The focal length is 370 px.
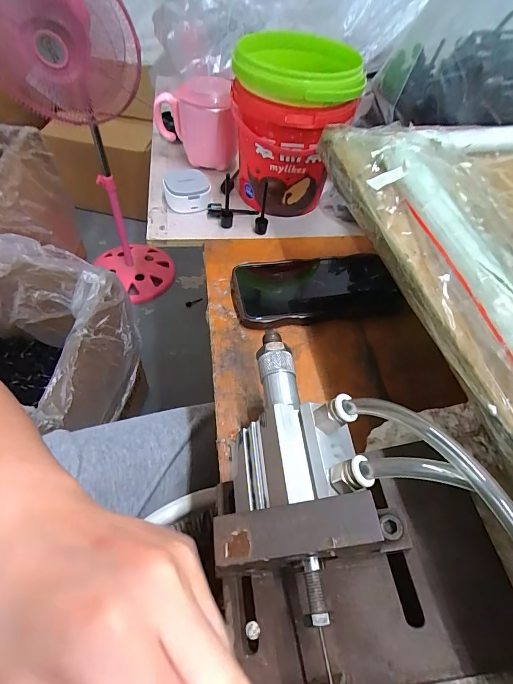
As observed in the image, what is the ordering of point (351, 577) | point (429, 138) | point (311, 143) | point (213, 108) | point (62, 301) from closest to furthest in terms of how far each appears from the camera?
point (351, 577) → point (429, 138) → point (311, 143) → point (213, 108) → point (62, 301)

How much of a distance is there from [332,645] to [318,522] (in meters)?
0.084

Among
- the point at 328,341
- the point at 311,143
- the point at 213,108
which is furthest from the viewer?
the point at 213,108

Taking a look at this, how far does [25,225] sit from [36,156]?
25.3 centimetres

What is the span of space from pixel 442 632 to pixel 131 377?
0.697 m

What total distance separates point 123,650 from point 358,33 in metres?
0.596

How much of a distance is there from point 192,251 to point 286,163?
1.121 meters

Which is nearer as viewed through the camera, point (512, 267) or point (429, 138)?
point (512, 267)

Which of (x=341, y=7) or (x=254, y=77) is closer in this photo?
(x=254, y=77)

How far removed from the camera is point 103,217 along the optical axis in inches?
60.45

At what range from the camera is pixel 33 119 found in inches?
49.52

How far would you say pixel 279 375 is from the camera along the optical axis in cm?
23.3

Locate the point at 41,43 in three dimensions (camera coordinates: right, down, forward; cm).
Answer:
(-44.1, -61.3, 75.4)

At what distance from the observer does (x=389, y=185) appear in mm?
252

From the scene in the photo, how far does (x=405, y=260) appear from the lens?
21.6cm

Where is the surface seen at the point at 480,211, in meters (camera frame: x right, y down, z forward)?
(0.144, -0.084, 0.236)

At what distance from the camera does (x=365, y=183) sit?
0.852 feet

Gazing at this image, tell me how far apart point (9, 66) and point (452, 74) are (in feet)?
2.979

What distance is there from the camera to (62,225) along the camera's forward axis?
3.652 ft

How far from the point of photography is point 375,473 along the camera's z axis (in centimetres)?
16.6

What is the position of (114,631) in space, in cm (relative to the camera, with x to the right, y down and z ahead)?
(-4.1, 8.3, 10.6)

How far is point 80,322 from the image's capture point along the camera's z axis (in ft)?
2.117

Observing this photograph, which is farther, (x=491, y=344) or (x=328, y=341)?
(x=328, y=341)
